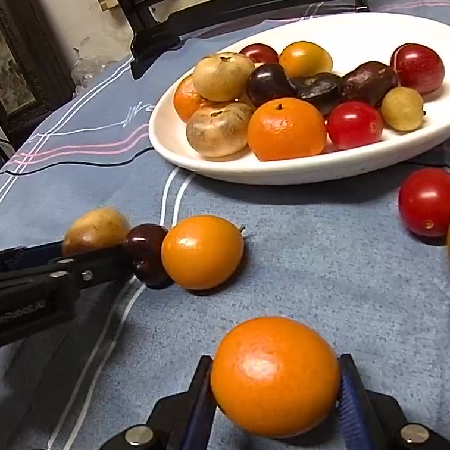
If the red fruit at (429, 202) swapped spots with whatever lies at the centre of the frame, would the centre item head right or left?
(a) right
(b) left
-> (a) right
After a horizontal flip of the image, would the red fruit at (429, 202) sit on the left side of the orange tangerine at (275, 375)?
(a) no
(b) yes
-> (b) yes
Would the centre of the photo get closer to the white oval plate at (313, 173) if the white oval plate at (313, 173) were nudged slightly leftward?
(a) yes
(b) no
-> (a) yes
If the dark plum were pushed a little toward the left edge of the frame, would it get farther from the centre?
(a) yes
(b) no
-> (a) yes
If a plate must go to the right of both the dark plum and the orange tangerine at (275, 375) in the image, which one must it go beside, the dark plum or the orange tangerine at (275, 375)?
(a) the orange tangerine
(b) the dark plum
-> (a) the orange tangerine
